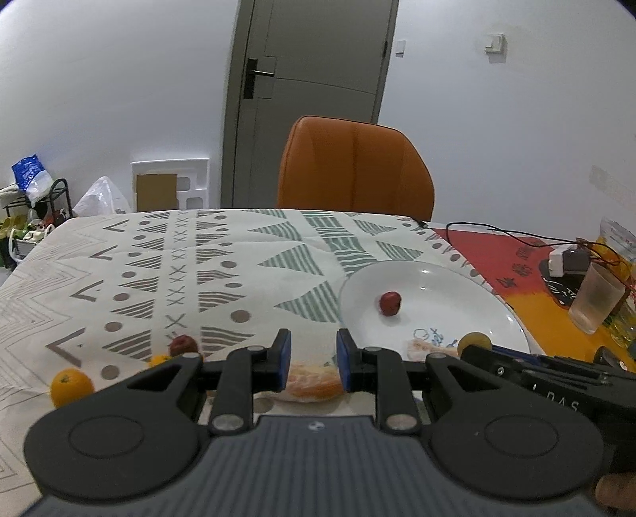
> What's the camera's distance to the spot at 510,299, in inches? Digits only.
16
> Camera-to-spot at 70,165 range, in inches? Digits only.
49
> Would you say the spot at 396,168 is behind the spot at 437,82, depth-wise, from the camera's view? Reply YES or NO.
NO
